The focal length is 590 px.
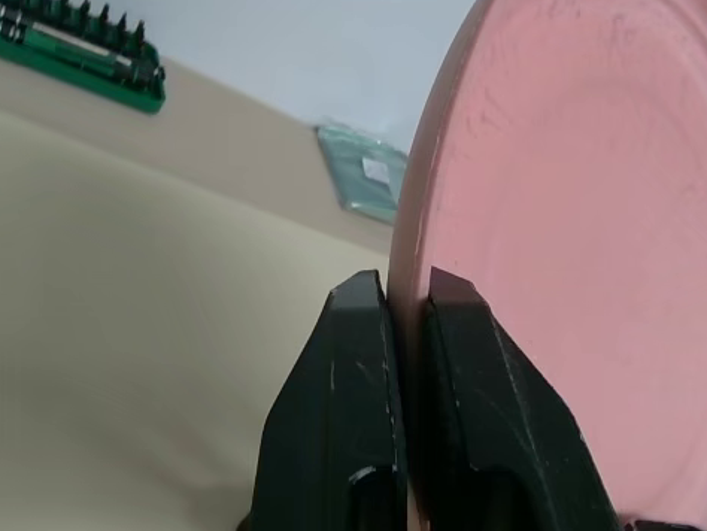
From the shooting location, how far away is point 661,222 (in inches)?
6.69

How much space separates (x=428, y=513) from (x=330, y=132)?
0.611 metres

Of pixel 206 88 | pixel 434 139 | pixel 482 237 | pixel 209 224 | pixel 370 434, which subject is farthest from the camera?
pixel 206 88

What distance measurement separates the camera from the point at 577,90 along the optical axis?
5.61 inches

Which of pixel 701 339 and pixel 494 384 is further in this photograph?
pixel 701 339

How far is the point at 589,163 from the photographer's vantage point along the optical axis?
148 millimetres

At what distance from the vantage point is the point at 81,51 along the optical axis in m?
0.443

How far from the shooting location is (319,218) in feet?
1.737

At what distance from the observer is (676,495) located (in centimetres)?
18.0

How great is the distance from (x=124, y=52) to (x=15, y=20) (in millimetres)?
86

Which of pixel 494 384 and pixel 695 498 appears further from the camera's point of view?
pixel 695 498

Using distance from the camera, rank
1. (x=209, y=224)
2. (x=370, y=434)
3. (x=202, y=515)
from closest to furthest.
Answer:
(x=370, y=434)
(x=202, y=515)
(x=209, y=224)

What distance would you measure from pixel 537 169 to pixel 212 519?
213mm

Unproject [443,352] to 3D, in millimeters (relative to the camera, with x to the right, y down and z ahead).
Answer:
(11, 11, 73)

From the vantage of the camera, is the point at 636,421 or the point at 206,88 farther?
the point at 206,88

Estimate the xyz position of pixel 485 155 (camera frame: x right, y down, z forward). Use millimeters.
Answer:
(28, -23, 123)

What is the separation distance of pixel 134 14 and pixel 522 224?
51.0cm

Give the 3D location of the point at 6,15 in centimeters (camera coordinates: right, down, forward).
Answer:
(-25.6, -18.4, 41.7)

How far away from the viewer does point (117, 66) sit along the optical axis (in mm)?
456

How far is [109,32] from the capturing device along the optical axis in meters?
0.487

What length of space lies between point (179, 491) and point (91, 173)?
0.218 meters

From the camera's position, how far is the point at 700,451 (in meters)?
0.188
